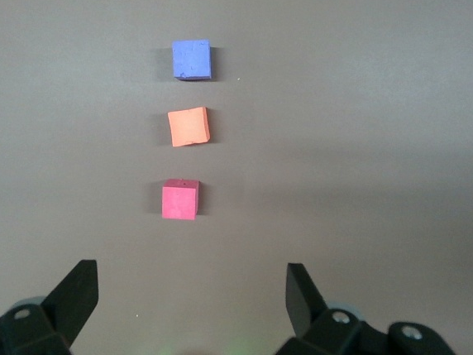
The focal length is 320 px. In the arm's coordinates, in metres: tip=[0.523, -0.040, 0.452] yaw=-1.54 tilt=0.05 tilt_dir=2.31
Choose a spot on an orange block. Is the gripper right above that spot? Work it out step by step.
Orange block: pixel (188, 123)
Where the gripper would land: (217, 163)
Offset right in the image ~ -0.045 m
Offset up in the image ~ 0.076 m
Image right, in the arm's axes = (cos(yaw), sin(yaw)) = (cos(-1.54), sin(-1.54)) = (0.031, -1.000)
Image up, in the arm's axes = (-sin(yaw), cos(yaw)) = (1.000, 0.031)
Move = offset right * image right + offset up * image up = -0.045 * (0.031, -1.000) + 0.076 * (1.000, 0.031) = (0.075, 0.047) m
Target = tip + move = (0.523, -0.040) + (0.075, 0.047) = (0.598, 0.007) m
Length of the move = sqrt(0.075**2 + 0.047**2) = 0.089 m
Lined up (within 0.02 m)? 0.089 >= 0.02, so no
